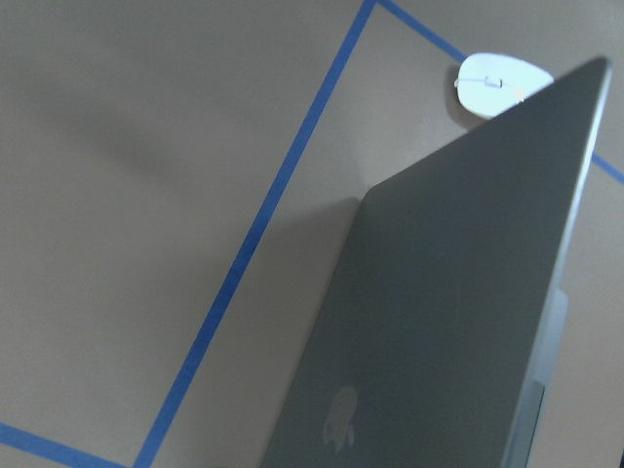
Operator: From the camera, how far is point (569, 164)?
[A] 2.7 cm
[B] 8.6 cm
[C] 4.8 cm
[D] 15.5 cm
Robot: [D] 15.5 cm
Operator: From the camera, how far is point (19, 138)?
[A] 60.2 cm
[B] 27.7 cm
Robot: [B] 27.7 cm
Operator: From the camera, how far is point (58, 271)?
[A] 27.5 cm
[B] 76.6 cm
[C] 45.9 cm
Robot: [A] 27.5 cm
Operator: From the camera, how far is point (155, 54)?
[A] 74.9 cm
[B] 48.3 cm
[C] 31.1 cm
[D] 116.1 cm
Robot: [C] 31.1 cm
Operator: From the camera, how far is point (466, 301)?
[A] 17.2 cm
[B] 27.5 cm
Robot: [A] 17.2 cm
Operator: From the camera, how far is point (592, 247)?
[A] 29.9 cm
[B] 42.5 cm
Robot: [B] 42.5 cm
